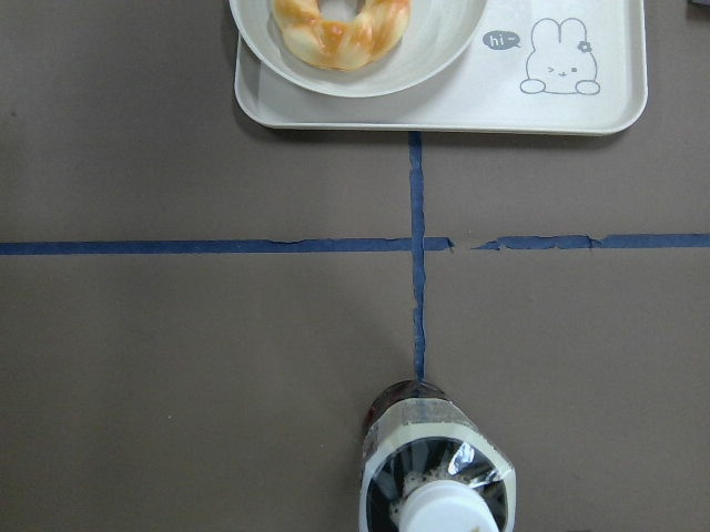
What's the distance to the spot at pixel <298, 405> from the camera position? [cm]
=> Looks like 37.2 cm.
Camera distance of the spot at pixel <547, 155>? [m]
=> 0.388 m or so.
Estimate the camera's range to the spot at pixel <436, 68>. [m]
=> Around 0.374 m.
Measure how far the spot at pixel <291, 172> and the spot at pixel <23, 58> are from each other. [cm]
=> approx 24.5 cm
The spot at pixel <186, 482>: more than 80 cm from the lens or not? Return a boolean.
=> false
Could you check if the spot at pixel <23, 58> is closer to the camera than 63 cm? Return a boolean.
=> true
